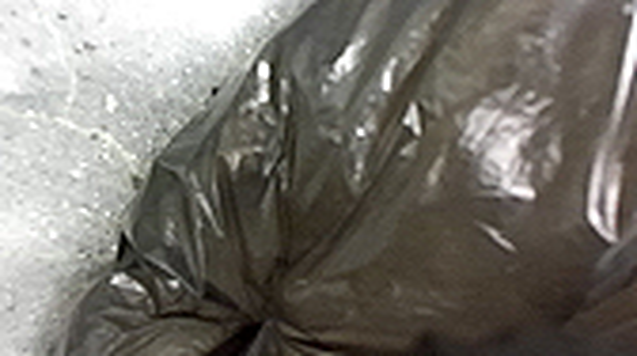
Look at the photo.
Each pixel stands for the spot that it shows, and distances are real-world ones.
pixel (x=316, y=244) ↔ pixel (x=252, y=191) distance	3 cm
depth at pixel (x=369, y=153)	12 cm
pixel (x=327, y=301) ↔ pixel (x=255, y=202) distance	5 cm
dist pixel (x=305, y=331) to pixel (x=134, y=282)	7 cm
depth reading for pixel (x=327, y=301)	13 cm
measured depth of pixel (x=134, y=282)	14 cm
